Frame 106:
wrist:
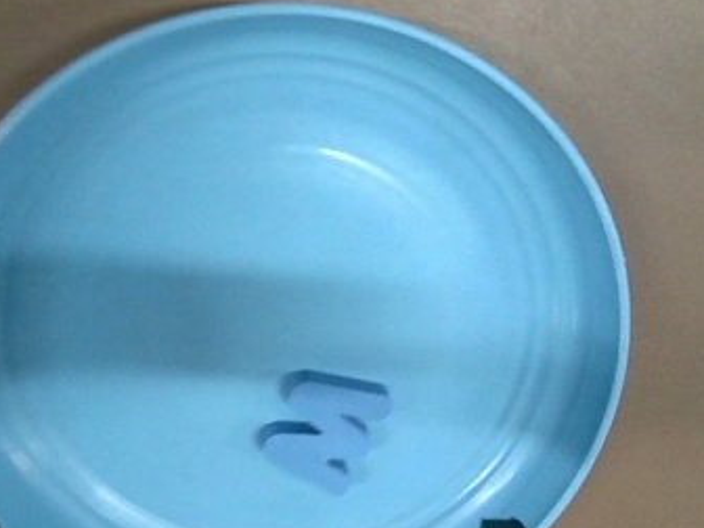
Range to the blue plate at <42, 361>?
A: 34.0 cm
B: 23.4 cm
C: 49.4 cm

B: 23.4 cm

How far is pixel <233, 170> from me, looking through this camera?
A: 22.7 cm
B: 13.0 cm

A: 22.7 cm

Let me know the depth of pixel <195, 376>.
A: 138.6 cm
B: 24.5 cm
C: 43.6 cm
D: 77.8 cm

B: 24.5 cm

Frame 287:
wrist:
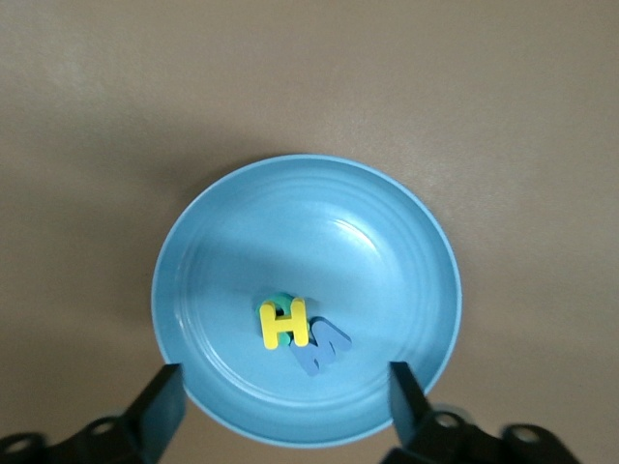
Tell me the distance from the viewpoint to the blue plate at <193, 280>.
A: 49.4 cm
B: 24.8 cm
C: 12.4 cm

B: 24.8 cm

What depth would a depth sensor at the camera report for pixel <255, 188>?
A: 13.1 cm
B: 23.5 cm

B: 23.5 cm

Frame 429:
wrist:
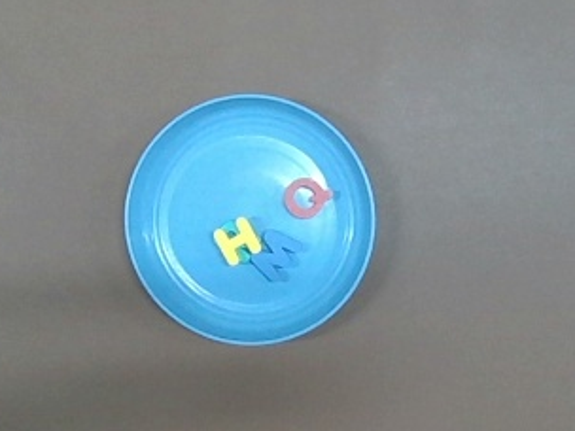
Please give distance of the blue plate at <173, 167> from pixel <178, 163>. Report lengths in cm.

0.5 cm.

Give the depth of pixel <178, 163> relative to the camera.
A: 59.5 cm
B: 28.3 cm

A: 59.5 cm

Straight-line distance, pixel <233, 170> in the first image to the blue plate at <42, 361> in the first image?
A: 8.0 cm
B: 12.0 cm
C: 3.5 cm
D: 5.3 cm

A: 8.0 cm

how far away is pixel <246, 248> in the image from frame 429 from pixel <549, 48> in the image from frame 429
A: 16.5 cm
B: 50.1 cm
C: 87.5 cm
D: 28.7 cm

D: 28.7 cm

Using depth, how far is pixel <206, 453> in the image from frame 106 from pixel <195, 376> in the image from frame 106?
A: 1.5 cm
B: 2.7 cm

B: 2.7 cm

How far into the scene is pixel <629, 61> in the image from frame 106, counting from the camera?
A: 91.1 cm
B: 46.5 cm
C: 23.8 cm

C: 23.8 cm

